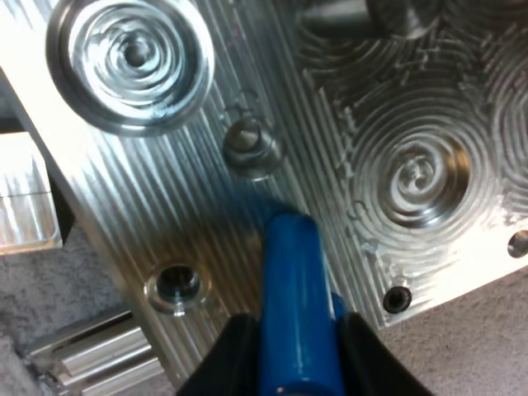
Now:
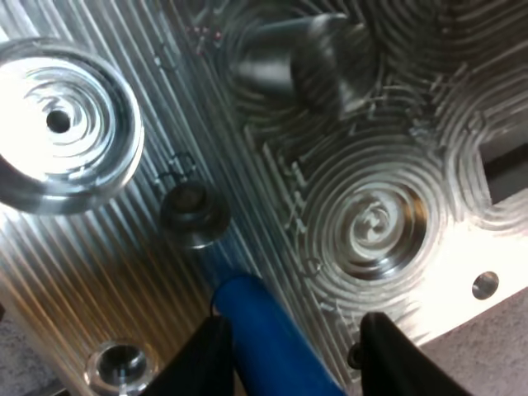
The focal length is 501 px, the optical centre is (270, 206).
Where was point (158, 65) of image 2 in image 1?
[231, 4]
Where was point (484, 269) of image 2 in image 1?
[520, 228]
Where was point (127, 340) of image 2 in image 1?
[185, 261]
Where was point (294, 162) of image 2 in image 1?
[347, 107]
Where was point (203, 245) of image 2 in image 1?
[259, 178]
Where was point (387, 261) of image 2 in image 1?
[428, 212]
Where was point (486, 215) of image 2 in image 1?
[526, 175]
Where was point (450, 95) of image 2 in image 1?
[499, 53]
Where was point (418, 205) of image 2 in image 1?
[462, 159]
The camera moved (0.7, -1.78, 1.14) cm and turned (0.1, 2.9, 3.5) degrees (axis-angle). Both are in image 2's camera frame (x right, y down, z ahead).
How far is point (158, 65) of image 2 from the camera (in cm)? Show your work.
In image 1: (231, 4)
Lens distortion: small
With the camera's turn undone = (231, 4) rotated by (-0.1, -2.9, -3.5) degrees = (193, 7)
Parallax in y = 7 - 65 = -58 px
Pixels from centre = 7 - 206 = -199 px
Depth = (focal length · move down - pixels from centre · move ahead) / parallax = (501 · (-1.78) - (-199) · 1.14) / (-58) = (-891.78 - (-226.86)) / (-58) = -664.92 / (-58) = 11.5 cm
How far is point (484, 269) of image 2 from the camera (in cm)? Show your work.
In image 1: (520, 228)
Lens distortion: small
With the camera's turn undone = (520, 228) rotated by (-0.1, -2.9, -3.5) degrees = (490, 214)
Parallax in y = 214 - 269 = -55 px
Pixels from centre = 214 - 206 = 8 px
Depth = (focal length · move down - pixels from centre · move ahead) / parallax = (501 · (-1.78) - 8 · 1.14) / (-55) = (-891.78 - 9.12) / (-55) = -900.9 / (-55) = 16.4 cm
